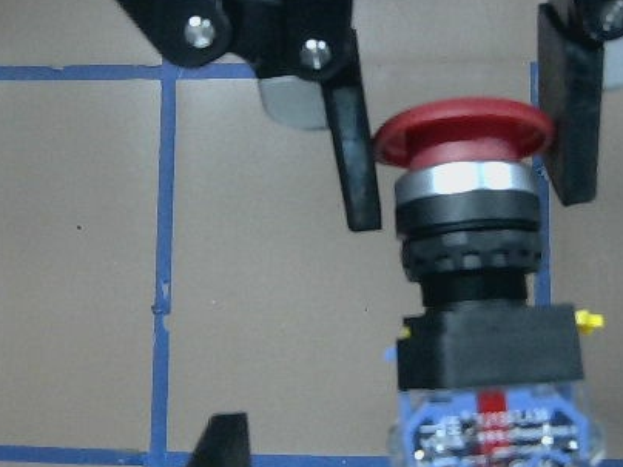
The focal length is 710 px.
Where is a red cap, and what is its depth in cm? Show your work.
Location: (472, 128)
Opposite edges: (460, 99), (465, 159)
Size in pixels = sqrt((465 - 460)^2 + (159 - 99)^2) = 60 px
Actual size: about 1.3 cm
Depth = focal length * actual size / size in pixels = 710 * 1.3 / 60 = 15.4 cm
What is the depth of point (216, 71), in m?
0.47
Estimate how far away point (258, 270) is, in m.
0.45
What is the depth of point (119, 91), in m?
0.47
